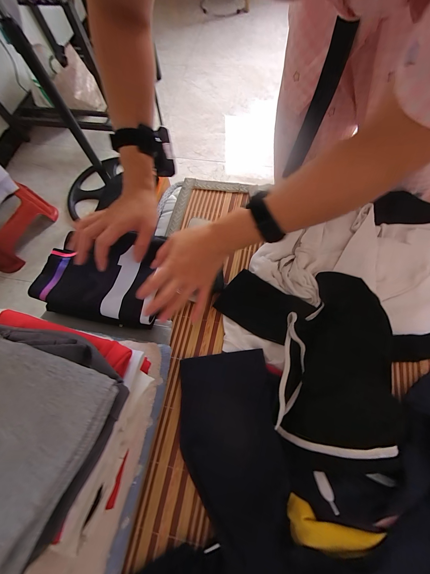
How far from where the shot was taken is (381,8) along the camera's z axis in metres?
0.187

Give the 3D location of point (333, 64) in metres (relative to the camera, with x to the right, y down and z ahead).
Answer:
(0.165, -0.309, 0.319)

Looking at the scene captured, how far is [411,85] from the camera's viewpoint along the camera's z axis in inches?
6.08

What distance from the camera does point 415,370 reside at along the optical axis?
0.373 metres

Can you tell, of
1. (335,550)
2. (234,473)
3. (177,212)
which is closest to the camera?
(335,550)

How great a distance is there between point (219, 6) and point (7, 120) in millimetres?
1707

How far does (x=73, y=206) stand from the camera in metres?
1.115

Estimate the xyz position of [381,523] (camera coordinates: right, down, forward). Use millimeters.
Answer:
(183, 261, 253)

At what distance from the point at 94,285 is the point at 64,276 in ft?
0.212

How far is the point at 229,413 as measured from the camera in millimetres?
361

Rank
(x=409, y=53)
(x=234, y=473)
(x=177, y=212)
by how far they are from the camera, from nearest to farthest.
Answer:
1. (x=409, y=53)
2. (x=234, y=473)
3. (x=177, y=212)

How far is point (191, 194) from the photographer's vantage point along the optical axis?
1.651ft

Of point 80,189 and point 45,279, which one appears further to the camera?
point 80,189

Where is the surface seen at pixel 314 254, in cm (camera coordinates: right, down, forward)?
(18.2, -6.0, 42.1)

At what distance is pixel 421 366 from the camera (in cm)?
37.6

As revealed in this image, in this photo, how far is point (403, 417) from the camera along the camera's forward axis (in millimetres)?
298

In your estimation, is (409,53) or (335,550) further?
(335,550)

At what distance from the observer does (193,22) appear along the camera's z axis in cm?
169.4

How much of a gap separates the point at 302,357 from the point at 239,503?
21.3cm

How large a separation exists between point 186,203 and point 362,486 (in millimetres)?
529

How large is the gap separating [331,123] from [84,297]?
53.6 centimetres

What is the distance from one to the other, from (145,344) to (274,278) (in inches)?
9.84

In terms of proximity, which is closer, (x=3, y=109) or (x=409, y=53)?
(x=409, y=53)
